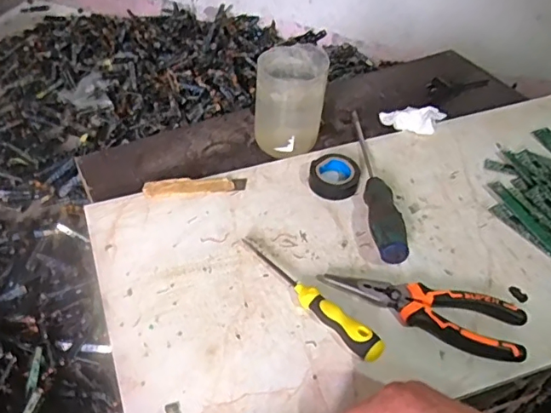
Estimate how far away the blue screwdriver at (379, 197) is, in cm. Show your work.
Edge pixels: (351, 113), (401, 262)
Physical size across the line of sight: about 16.6 cm
Size in the image = sqrt((401 - 351)^2 + (262 - 113)^2) = 157 px
Focal length: about 510 px
Distance from the camera = focal length * physical size / size in the image = 510 * 16.6 / 157 = 53.9 cm
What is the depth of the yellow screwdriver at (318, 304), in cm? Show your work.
Edge pixels: (242, 241), (380, 355)
Physical size across the line of sight: about 15.6 cm
Size in the image = sqrt((380 - 242)^2 + (355 - 241)^2) = 179 px
Distance from the camera = focal length * physical size / size in the image = 510 * 15.6 / 179 = 44.4 cm
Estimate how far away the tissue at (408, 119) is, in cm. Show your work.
Edge pixels: (379, 119), (446, 116)
Physical size across the line of sight: about 8.1 cm
Size in the image = sqrt((446 - 379)^2 + (119 - 116)^2) = 67 px
Distance from the camera = focal length * physical size / size in the image = 510 * 8.1 / 67 = 61.7 cm
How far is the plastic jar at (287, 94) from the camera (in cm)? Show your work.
Edge pixels: (293, 44), (288, 157)
Physical size across the line of sight: about 12.6 cm
Size in the image = sqrt((293 - 288)^2 + (157 - 44)^2) = 113 px
Distance from the camera = focal length * physical size / size in the image = 510 * 12.6 / 113 = 56.9 cm
